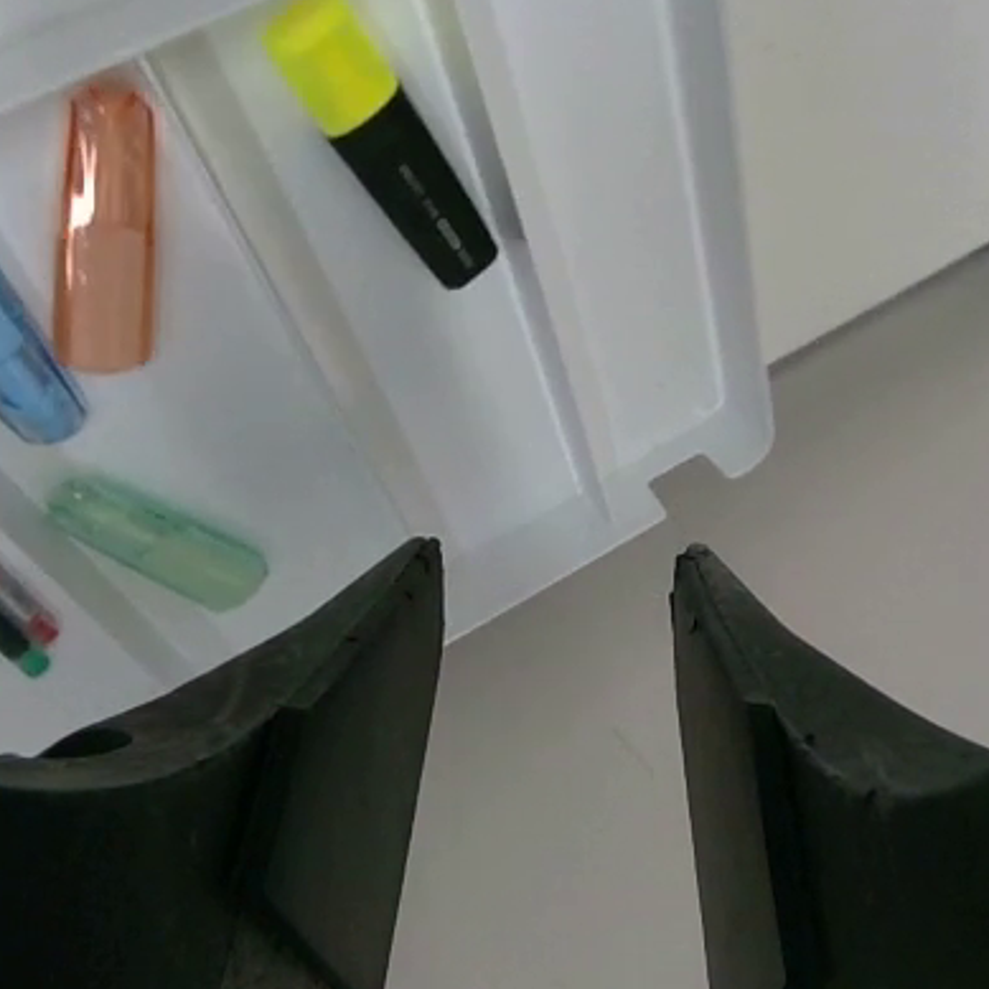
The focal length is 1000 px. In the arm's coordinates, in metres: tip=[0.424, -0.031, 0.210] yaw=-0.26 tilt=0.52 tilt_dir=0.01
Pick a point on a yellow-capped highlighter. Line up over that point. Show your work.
Yellow-capped highlighter: at (321, 47)
Spot straight below the gripper: (235, 80)
Error right in the image ~ 0.022 m
Error up in the image ~ 0.010 m
Image right, in the arm's axes = (cos(yaw), sin(yaw)) = (cos(-0.26), sin(-0.26)) = (0.966, -0.257)
Image up, in the arm's axes = (-sin(yaw), cos(yaw)) = (0.257, 0.966)
Move = error right * image right + error up * image up = 0.022 * (0.966, -0.257) + 0.010 * (0.257, 0.966) = (0.024, 0.004) m
New position = tip + move = (0.424, -0.031) + (0.024, 0.004) = (0.448, -0.027) m
Length of the move = sqrt(0.024**2 + 0.004**2) = 0.024 m
Lined up to begin with (within 0.02 m)? 0.024 >= 0.02, so no
